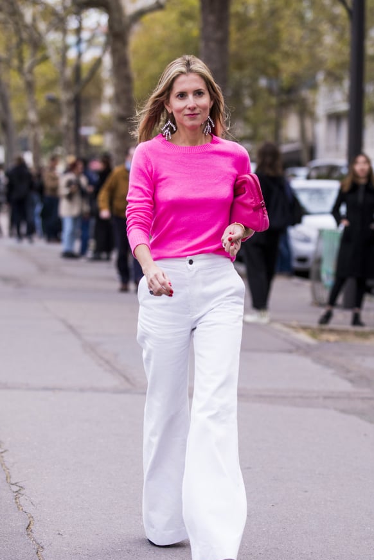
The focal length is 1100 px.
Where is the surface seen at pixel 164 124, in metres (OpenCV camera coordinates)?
(-0.09, -0.60, 4.29)

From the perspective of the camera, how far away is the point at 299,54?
4235cm

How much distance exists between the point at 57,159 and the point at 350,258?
14.5 meters

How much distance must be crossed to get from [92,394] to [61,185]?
13.2 meters

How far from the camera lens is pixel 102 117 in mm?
74378

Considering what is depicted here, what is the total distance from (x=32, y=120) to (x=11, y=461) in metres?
33.3

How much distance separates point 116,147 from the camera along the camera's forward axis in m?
21.2

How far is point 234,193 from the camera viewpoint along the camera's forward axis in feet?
13.9

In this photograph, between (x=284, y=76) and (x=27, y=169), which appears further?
(x=284, y=76)

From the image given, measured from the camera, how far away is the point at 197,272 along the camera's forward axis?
4.11 metres

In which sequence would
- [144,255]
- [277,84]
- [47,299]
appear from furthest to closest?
1. [277,84]
2. [47,299]
3. [144,255]

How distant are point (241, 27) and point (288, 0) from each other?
18.8 feet

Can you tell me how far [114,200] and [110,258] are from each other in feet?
22.1

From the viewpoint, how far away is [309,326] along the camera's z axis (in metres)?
11.6

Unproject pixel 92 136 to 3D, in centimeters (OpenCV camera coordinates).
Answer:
(-671, -1017, 7838)

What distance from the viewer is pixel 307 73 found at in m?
44.5

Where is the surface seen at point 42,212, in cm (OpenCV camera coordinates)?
(-333, -156, 2539)

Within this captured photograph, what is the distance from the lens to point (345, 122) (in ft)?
215

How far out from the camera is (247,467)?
577 centimetres

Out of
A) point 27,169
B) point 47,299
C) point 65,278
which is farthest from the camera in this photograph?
point 27,169

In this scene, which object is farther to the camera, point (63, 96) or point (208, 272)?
point (63, 96)

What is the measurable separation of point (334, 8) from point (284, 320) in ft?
98.3

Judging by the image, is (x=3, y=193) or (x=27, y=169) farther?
(x=3, y=193)
